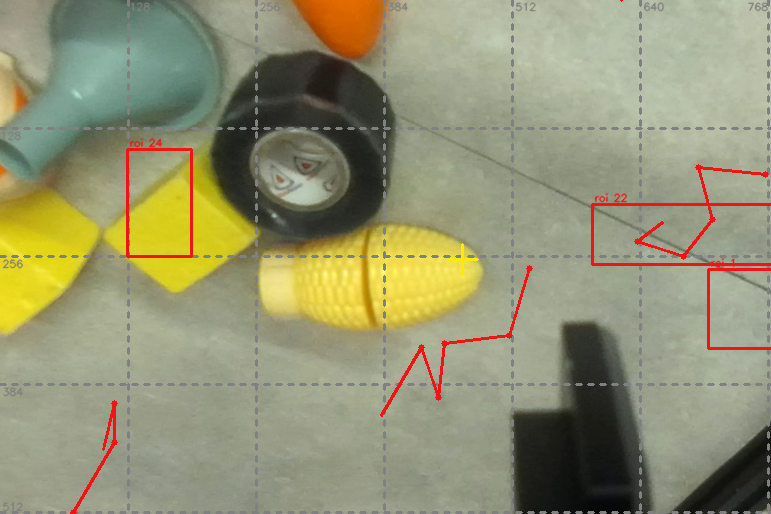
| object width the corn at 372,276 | 0.04 m |
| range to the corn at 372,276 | 0.36 m |
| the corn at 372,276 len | 0.08 m |
